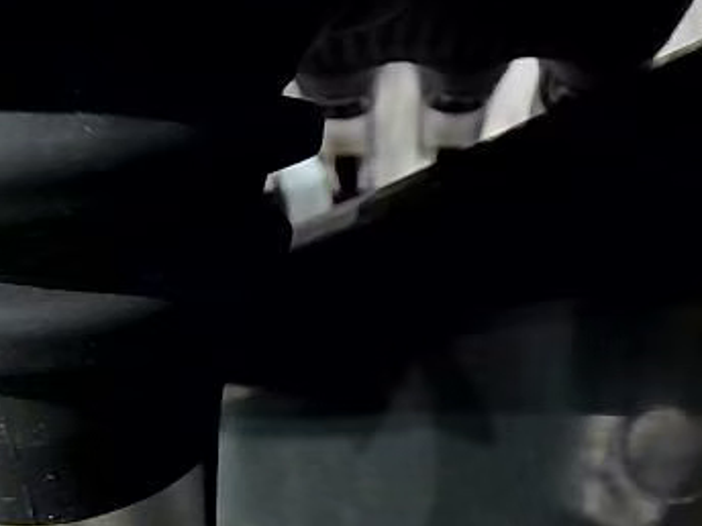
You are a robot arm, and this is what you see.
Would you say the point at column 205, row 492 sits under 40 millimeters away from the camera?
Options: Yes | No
No
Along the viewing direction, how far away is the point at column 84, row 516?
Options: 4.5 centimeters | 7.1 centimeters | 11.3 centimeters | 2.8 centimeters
7.1 centimeters
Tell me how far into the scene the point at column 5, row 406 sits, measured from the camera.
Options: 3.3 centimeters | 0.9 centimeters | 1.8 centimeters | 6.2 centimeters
6.2 centimeters
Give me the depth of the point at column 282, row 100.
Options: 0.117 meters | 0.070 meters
0.070 meters
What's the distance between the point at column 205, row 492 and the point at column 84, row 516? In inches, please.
0.8 inches
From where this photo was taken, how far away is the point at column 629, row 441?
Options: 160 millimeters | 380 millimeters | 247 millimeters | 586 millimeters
160 millimeters
